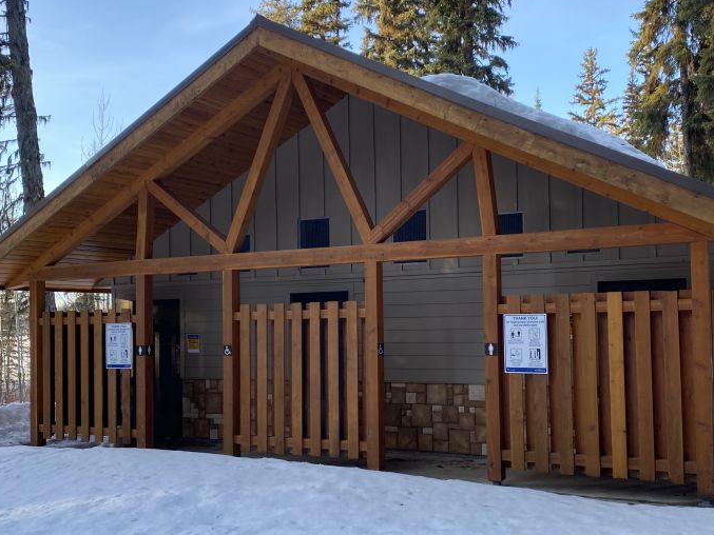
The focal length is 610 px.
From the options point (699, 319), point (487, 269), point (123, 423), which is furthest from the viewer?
point (123, 423)

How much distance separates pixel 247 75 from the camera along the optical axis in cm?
773

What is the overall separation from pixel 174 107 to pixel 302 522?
5.16 metres

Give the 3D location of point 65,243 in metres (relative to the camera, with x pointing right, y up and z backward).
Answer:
(-4.04, 0.31, -9.04)

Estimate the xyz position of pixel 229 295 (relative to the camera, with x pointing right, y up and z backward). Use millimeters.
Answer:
(-1558, -357, -7747)

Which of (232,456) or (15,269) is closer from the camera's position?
(232,456)

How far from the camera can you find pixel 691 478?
19.6 feet

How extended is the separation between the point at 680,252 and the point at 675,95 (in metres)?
15.2

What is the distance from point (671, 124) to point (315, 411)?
60.9ft

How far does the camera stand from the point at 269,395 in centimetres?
974

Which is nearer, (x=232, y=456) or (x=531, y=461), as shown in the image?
(x=531, y=461)

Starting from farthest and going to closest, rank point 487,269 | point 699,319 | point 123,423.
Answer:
point 123,423 → point 487,269 → point 699,319

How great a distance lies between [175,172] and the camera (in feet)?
29.8

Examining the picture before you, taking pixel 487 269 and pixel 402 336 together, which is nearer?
pixel 487 269

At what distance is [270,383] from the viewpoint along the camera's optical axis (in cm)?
947

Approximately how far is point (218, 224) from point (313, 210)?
1731 millimetres

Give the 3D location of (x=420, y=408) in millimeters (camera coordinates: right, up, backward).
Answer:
(896, -1983, -8466)

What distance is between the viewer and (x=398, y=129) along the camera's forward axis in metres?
8.91

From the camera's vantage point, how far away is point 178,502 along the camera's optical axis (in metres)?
5.14

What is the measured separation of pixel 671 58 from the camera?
63.1 feet

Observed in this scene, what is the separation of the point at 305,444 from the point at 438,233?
338 cm

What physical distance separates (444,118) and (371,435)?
3429 mm

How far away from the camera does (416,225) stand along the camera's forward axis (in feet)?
28.6
